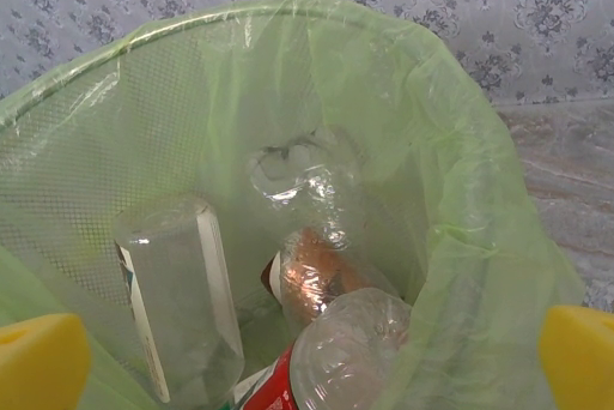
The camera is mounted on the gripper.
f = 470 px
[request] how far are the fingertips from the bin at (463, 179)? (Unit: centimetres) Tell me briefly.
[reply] Around 6.1 centimeters to the bin at (463, 179).
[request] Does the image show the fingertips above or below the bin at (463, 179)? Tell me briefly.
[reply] In the image, the fingertips are below the bin at (463, 179).
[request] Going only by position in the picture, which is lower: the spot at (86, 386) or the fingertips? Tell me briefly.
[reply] The spot at (86, 386) is lower in the picture.
